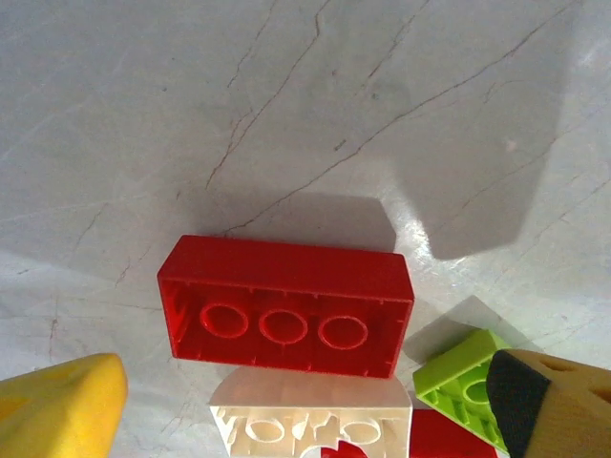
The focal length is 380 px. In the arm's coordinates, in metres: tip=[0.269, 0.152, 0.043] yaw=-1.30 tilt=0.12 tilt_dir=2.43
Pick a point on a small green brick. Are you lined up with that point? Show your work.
Small green brick: at (451, 384)
Spot straight below the gripper: (310, 339)
Offset right in the picture ≈ 0.046 m
Offset up in the picture ≈ -0.032 m
Picture right, in the arm's axes = (cos(yaw), sin(yaw)) = (cos(-1.30), sin(-1.30)) = (0.267, -0.964)
Picture up, in the arm's axes = (-sin(yaw), cos(yaw)) = (0.964, 0.267)
Move = offset right · picture right + offset up · picture up = 0.046 · (0.267, -0.964) + (-0.032) · (0.964, 0.267) = (-0.019, -0.053) m
Goal = tip + move = (0.269, 0.152) + (-0.019, -0.053) = (0.250, 0.099) m
Length of the move = √((-0.019)² + (-0.053)²) = 0.056 m
Lined up (within 0.02 m)? 0.056 ≥ 0.02, so no
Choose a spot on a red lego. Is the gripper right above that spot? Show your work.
Red lego: at (249, 302)
Spot straight below the gripper: (310, 339)
Offset right in the picture ≈ -0.017 m
Offset up in the picture ≈ 0.010 m
Picture right, in the arm's axes = (cos(yaw), sin(yaw)) = (cos(-1.30), sin(-1.30)) = (0.267, -0.964)
Picture up, in the arm's axes = (-sin(yaw), cos(yaw)) = (0.964, 0.267)
Move = offset right · picture right + offset up · picture up = -0.017 · (0.267, -0.964) + 0.010 · (0.964, 0.267) = (0.005, 0.019) m
Goal = tip + move = (0.269, 0.152) + (0.005, 0.019) = (0.274, 0.171) m
Length of the move = √(0.005² + 0.019²) = 0.01965 m
Lined up (within 0.02 m)? 0.01965 < 0.02, so yes
